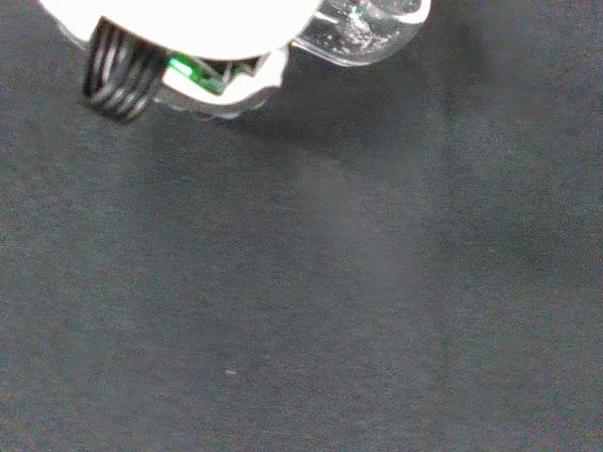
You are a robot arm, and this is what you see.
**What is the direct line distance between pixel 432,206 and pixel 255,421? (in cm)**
about 6.3 centimeters

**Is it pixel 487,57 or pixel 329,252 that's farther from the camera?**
pixel 487,57

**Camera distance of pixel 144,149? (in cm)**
about 12.2 centimeters

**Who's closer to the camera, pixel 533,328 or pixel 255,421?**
pixel 255,421

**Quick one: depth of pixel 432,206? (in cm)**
about 13.5 centimeters

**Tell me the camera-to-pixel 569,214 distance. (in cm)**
about 14.4 centimeters

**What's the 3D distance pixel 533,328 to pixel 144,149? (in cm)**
about 9.4 centimeters

